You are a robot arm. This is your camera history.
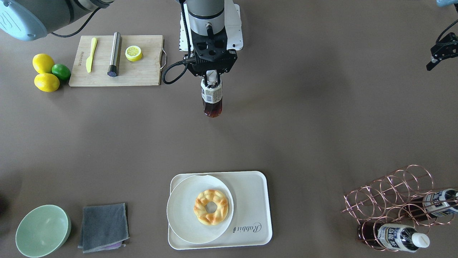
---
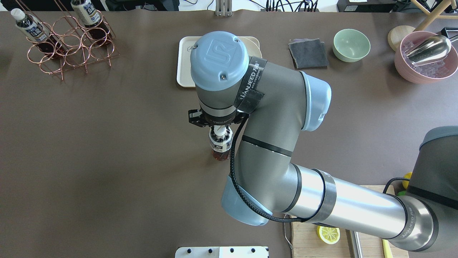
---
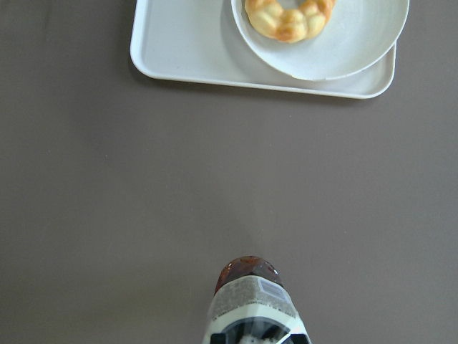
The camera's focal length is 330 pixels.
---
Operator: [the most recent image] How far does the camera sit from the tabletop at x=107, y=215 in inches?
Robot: 15.1 inches
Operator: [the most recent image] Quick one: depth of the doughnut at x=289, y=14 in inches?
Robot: 14.4 inches
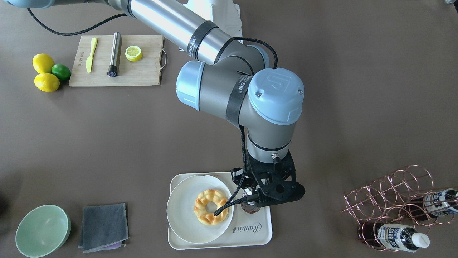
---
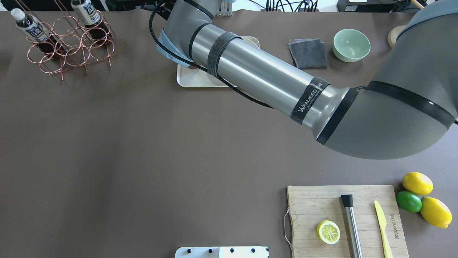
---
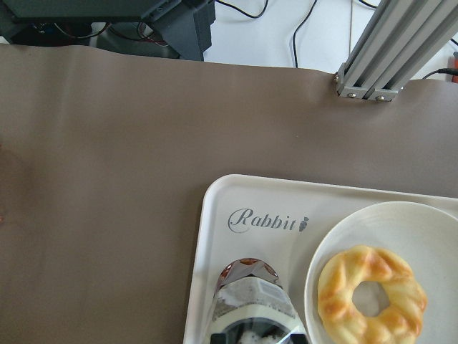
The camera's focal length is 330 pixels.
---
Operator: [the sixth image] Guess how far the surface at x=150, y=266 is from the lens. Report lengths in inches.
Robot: 14.2 inches
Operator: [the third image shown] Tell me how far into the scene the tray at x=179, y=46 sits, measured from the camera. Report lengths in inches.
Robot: 15.7 inches
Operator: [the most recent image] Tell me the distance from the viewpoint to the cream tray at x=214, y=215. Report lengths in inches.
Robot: 14.5 inches
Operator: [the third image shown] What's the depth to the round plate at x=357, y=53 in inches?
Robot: 15.0 inches
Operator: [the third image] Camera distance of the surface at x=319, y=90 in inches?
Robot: 14.9 inches
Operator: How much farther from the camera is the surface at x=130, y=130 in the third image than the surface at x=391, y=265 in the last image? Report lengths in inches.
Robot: 2.8 inches
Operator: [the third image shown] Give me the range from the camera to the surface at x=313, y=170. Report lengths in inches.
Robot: 15.0 inches
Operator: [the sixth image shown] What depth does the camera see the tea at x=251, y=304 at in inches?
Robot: 8.0 inches
